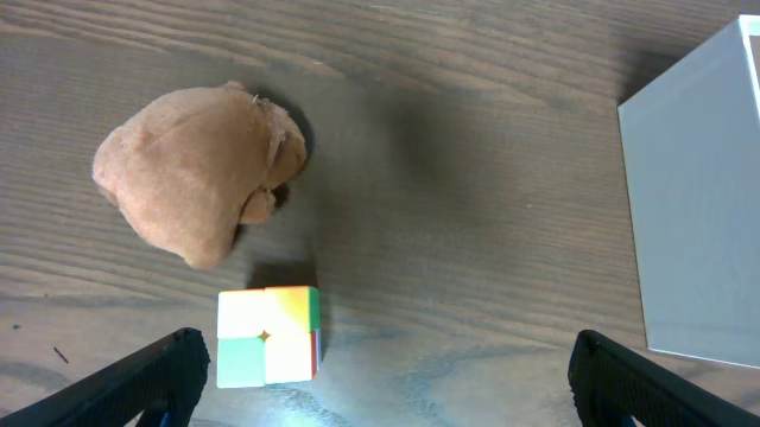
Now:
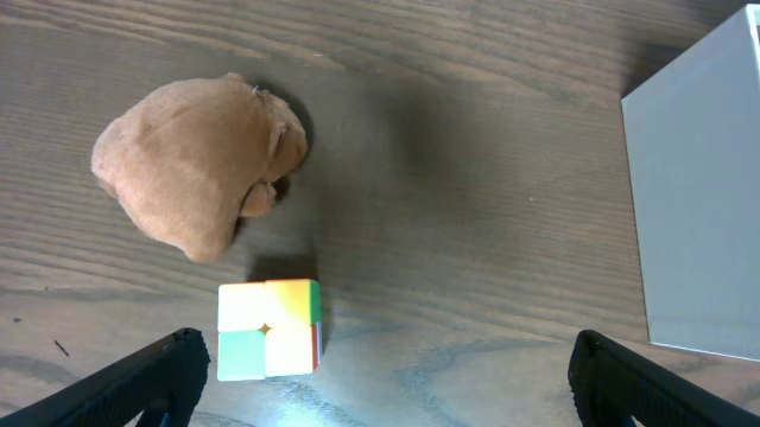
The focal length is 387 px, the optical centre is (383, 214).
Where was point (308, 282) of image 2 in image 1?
[307, 289]
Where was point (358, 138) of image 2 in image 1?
[357, 145]
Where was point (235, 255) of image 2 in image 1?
[235, 262]
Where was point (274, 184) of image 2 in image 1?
[274, 191]
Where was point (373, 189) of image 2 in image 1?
[372, 196]
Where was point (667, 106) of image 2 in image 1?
[663, 114]
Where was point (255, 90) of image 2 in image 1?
[256, 99]
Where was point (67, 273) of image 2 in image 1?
[66, 280]
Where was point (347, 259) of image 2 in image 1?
[346, 265]
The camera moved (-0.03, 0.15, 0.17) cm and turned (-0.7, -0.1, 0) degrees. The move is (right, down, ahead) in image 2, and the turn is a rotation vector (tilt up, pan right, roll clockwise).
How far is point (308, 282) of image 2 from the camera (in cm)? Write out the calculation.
Match in image 1: (307, 289)
Lens distortion: small
With the camera's turn undone = (307, 289) rotated by (0.7, 0.1, 0) degrees = (308, 284)
Shift in y = 284 - 282 = 2 px, too small to triangulate
Depth: about 21.0 cm
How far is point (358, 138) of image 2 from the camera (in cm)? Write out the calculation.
Match in image 1: (357, 145)
Lens distortion: small
With the camera's turn undone = (357, 145) rotated by (0.7, 0.1, 0) degrees = (358, 140)
Shift in y = 140 - 138 = 2 px, too small to triangulate
Depth: about 28.2 cm
